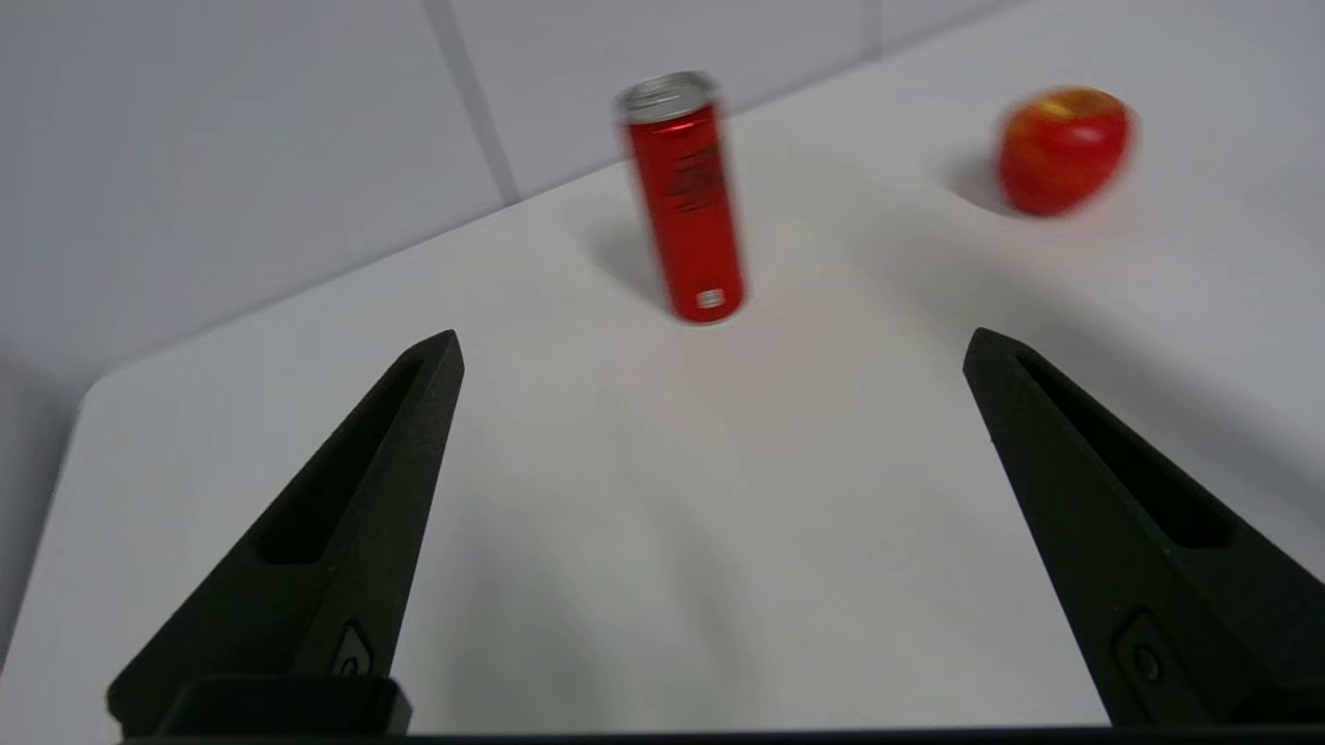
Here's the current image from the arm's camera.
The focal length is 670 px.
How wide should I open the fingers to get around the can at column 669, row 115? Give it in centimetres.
About 4.9 centimetres across.
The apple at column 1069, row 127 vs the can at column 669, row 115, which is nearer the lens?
Pretty sure it's the can.
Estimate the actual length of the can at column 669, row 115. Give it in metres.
I'd put the can at column 669, row 115 at 0.151 metres.
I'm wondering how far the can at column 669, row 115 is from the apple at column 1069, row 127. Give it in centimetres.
Approximately 25.7 centimetres.
